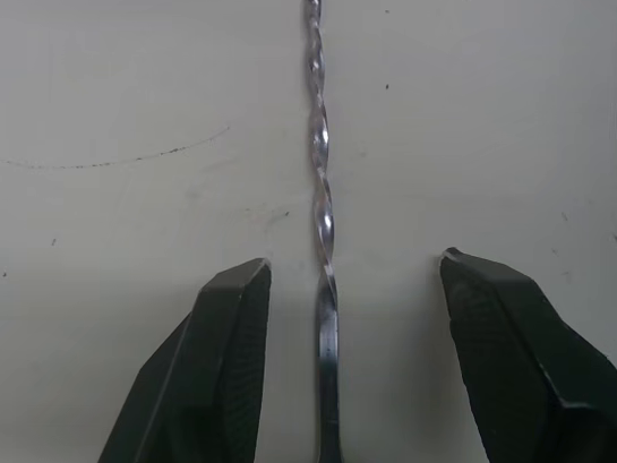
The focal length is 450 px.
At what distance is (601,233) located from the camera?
0.326 ft

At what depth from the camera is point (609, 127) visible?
0.10m

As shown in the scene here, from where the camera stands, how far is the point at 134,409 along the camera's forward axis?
61 millimetres

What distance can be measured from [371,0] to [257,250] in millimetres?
71

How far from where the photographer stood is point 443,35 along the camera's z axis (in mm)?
113

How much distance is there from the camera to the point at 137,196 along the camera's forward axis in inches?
4.44

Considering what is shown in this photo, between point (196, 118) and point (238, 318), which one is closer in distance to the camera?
point (238, 318)

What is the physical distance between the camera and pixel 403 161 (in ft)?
0.35

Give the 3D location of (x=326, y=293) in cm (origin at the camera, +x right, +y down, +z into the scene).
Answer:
(0.4, 1.4, 10.2)

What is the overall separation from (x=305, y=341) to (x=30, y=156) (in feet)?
0.28

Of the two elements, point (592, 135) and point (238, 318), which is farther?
point (592, 135)

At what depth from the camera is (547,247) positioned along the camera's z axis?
100 millimetres

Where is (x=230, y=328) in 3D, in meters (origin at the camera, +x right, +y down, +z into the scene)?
(-0.012, 0.015, 0.068)

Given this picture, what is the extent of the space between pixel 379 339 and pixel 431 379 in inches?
0.54

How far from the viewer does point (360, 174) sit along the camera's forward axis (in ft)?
0.35

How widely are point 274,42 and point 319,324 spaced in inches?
2.89

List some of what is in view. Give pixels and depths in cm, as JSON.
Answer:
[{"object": "stem", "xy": [319, 185], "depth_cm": 10.8}]
